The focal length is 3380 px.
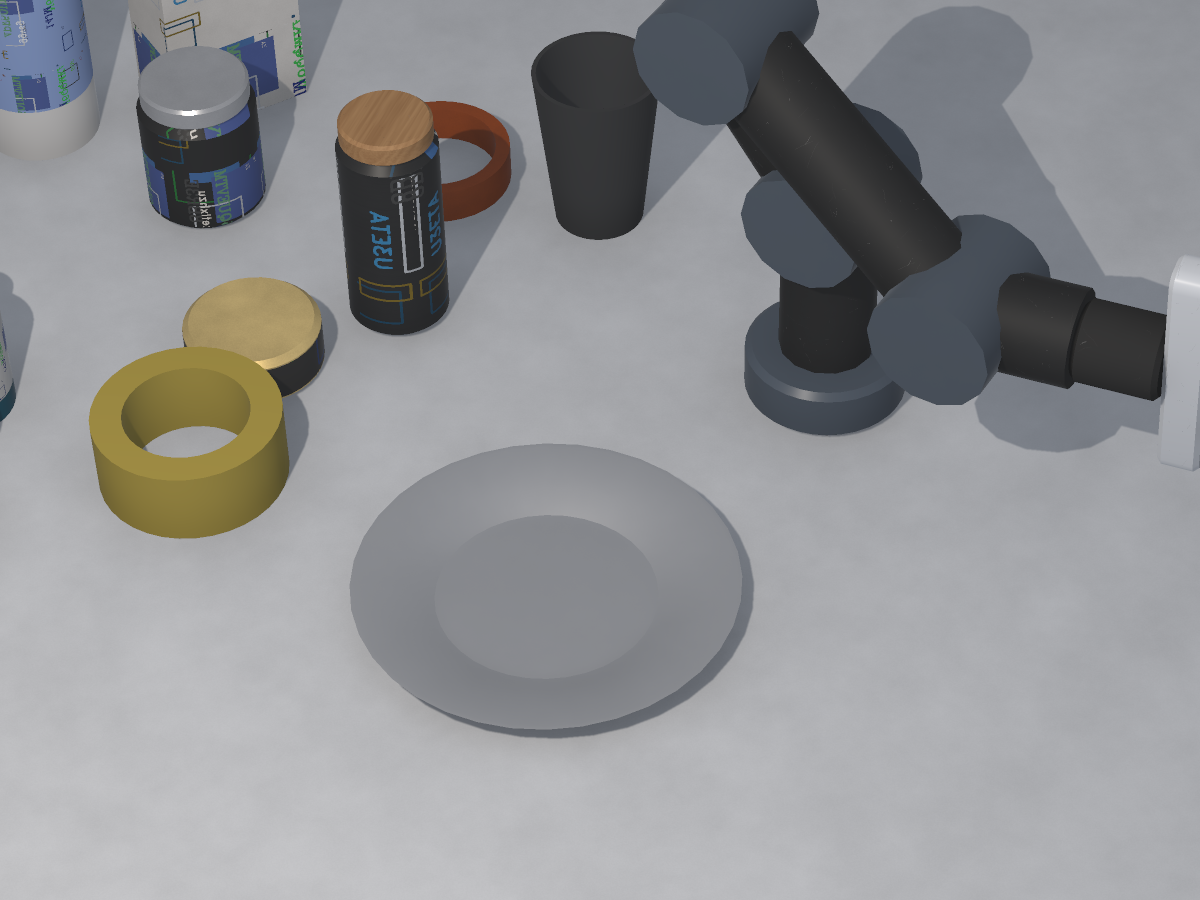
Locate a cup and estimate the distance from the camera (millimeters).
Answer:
[595, 132], 2085 millimeters

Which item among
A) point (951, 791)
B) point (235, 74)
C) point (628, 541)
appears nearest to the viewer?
point (951, 791)

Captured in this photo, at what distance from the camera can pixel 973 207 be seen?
217.5 centimetres

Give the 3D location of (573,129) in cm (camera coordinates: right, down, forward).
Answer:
(-1.6, -19.8, 208.6)

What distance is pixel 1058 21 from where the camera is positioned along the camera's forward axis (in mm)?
2313

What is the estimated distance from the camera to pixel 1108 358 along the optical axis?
1848 millimetres

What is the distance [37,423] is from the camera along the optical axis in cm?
204.8

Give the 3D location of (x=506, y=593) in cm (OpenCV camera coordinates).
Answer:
(-5.3, 8.2, 193.4)

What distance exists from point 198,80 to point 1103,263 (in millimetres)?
582

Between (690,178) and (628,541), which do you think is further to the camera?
(690,178)

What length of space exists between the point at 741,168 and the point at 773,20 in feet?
1.050

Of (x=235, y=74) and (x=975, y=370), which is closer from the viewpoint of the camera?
(x=975, y=370)

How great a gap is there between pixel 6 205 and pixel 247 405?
29.3 centimetres

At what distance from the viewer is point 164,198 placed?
216.0 centimetres

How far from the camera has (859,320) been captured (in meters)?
1.993

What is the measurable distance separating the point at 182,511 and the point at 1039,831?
1.733 ft

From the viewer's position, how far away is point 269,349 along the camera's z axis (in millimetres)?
2039

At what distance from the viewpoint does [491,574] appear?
76.58 inches
